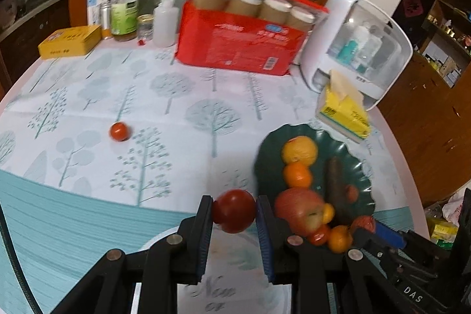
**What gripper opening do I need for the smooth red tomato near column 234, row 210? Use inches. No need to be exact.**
My estimate is 1 inch.

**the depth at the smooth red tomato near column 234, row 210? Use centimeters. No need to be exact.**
Its depth is about 11 centimeters.

